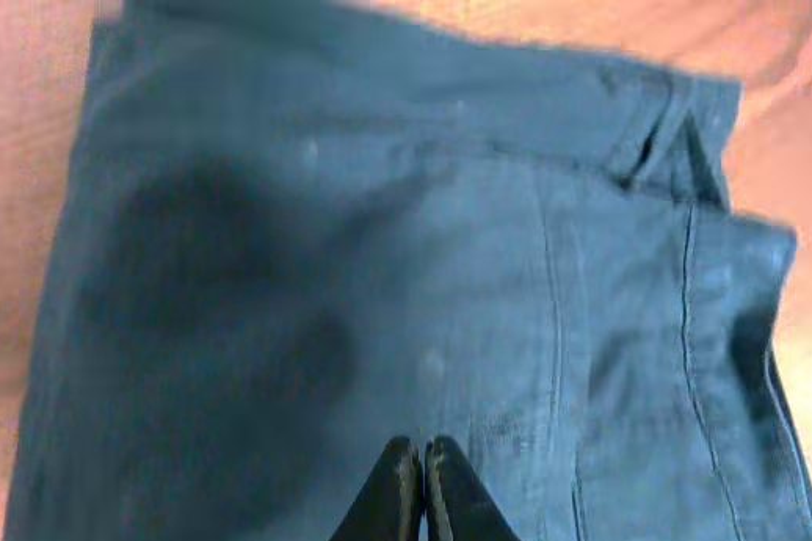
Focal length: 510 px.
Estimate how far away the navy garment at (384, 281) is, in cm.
20.6
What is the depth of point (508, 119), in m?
0.22
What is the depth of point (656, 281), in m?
0.22
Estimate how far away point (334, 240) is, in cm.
18.7
